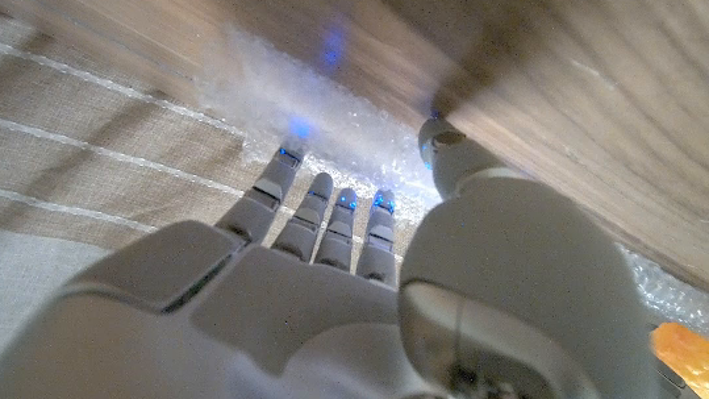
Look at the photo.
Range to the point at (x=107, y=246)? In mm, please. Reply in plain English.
The point at (x=107, y=246) appears at a camera distance of 540 mm.
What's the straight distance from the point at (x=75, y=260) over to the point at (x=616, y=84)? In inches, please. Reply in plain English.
The straight-line distance between the point at (x=75, y=260) and the point at (x=616, y=84) is 29.0 in.
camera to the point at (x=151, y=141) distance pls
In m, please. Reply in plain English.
The depth of the point at (x=151, y=141) is 0.539 m.
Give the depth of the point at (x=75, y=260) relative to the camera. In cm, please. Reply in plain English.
The distance between the lens and the point at (x=75, y=260) is 52.8 cm.
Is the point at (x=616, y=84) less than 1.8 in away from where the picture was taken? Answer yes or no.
No
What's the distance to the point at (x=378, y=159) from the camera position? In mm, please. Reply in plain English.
The point at (x=378, y=159) appears at a camera distance of 137 mm.
